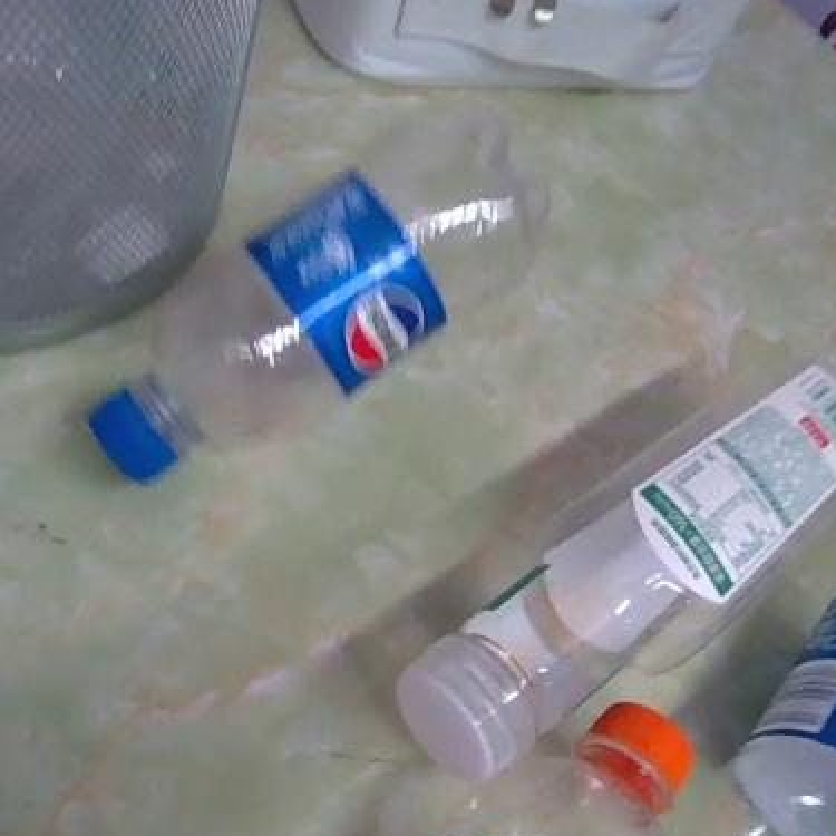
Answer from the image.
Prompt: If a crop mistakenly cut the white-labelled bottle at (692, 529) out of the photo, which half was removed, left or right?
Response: right

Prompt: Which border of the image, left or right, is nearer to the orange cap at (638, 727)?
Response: right

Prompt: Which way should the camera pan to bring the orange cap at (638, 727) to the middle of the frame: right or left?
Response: right

